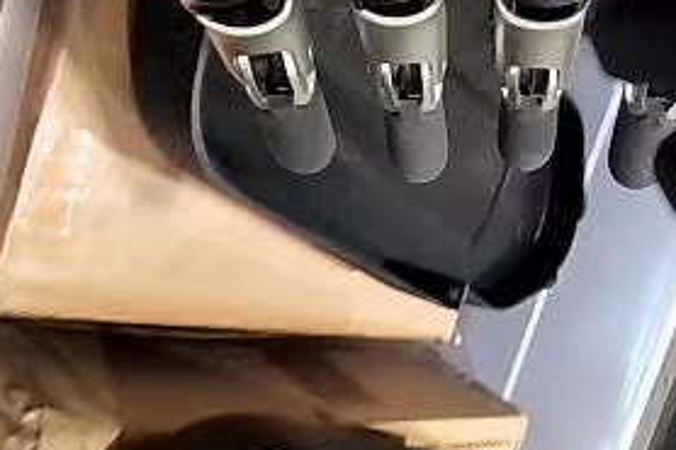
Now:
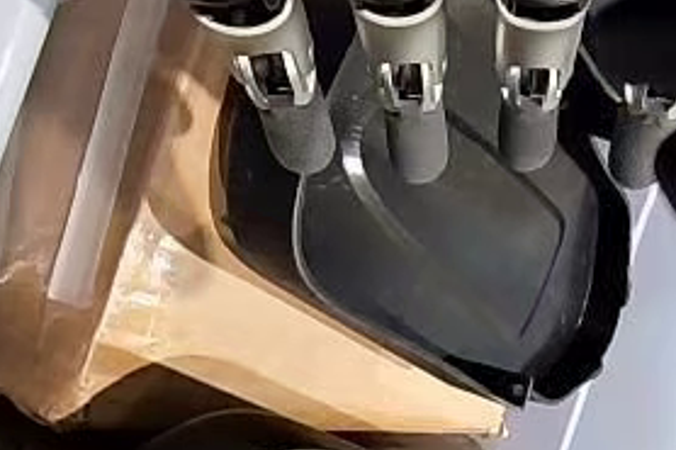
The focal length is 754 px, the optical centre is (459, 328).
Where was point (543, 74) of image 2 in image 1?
on the gripper
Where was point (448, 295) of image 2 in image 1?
[389, 199]
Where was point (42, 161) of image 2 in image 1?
out of view
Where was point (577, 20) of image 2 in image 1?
on the gripper
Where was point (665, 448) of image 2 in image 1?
[617, 358]
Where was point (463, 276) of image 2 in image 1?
[404, 180]
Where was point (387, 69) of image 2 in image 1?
on the gripper
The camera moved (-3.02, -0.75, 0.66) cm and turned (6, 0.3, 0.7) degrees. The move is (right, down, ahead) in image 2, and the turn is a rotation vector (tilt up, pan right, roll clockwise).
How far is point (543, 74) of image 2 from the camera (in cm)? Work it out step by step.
Match in image 1: it moves with the camera, so can't triangulate
Depth ≈ 15.9 cm
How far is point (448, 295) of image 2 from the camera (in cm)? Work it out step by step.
Match in image 1: (389, 199)
Lens distortion: small
With the camera's turn undone = (389, 199) rotated by (-6, -0.3, -0.7) degrees = (385, 280)
Parallax in x = 385 - 448 = -63 px
Pixels from centre = 385 - 459 = -74 px
Depth = (focal length · move right - pixels from centre · move ahead) / parallax = (754 · (-3.02) - (-74) · 0.66) / (-63) = (-2277.08 - (-48.84)) / (-63) = -2228.24 / (-63) = 35.4 cm
